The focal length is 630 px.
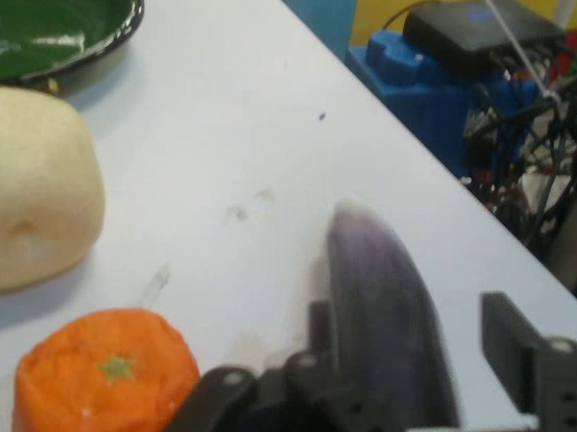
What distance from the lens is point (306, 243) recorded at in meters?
0.29

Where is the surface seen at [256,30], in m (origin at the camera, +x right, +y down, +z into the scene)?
(-0.023, -0.134, 0.459)

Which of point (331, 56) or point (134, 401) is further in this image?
point (331, 56)

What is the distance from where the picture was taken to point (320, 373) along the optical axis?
0.13 m

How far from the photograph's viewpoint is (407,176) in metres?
0.34

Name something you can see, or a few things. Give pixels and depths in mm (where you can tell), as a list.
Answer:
- orange fruit (103,389): 166 mm
- eggplant (386,296)
- green plate (52,14): 423 mm
- pale yellow pear (21,187): 213 mm

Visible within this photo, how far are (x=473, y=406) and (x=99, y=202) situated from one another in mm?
158

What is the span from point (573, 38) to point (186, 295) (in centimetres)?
156.5

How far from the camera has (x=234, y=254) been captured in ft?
0.92

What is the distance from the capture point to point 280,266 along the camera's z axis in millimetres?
277

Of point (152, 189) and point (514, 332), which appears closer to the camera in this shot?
point (514, 332)

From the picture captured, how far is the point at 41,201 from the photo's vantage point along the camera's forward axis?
8.58 inches

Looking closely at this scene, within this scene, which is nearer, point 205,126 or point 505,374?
point 505,374

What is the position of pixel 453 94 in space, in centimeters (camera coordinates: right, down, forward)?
(24.9, -18.4, 95.6)

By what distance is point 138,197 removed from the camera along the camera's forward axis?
30.1cm

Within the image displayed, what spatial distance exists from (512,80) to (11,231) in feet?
2.77

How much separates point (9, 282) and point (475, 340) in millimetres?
181

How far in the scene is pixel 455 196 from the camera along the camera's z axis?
1.091 ft
